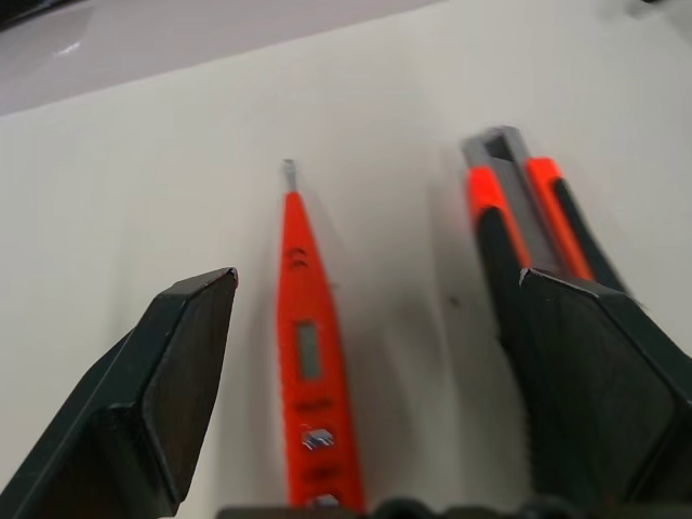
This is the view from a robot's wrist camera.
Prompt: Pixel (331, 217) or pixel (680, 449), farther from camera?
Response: Pixel (331, 217).

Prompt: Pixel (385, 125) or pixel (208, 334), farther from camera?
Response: Pixel (385, 125).

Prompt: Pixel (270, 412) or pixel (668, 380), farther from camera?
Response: Pixel (270, 412).

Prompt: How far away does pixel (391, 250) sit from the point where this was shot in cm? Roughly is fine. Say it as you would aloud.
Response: Fourteen centimetres.

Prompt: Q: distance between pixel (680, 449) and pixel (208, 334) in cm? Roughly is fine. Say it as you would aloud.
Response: Eight centimetres.

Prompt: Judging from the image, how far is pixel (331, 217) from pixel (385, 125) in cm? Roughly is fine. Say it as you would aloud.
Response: Five centimetres.

